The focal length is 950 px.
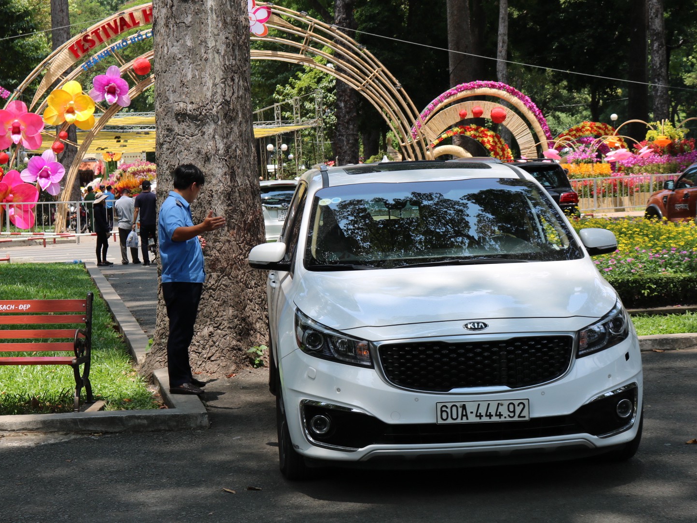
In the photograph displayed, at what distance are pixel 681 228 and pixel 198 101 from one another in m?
8.44

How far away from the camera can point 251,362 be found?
28.9 ft

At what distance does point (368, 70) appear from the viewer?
922 inches

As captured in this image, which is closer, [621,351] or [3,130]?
[621,351]

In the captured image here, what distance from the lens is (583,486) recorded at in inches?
208

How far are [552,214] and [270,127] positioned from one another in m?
43.4

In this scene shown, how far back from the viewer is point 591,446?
5083mm

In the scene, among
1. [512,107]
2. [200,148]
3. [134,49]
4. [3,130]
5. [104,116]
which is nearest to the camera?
[200,148]

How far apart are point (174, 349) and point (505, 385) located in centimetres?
331

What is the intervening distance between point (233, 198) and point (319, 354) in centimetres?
371

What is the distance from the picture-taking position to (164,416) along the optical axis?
22.8 feet

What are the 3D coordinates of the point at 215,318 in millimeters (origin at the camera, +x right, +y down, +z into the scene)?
(-1193, 510, 8605)

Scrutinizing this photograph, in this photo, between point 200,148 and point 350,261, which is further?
point 200,148

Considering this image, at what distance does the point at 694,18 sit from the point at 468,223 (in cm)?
4239

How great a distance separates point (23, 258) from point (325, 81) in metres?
29.9

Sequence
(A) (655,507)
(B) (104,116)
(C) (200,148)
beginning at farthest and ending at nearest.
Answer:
(B) (104,116), (C) (200,148), (A) (655,507)

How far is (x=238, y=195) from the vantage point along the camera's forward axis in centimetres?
866

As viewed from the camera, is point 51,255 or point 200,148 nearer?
point 200,148

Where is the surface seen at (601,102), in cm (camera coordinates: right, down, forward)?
(1618, -1018, 6089)

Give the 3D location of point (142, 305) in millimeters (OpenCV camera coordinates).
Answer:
(-3000, 636, 13953)

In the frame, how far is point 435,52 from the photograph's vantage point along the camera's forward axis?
42.1 metres

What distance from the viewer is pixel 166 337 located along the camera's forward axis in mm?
8682

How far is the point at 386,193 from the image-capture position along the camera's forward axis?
652 cm
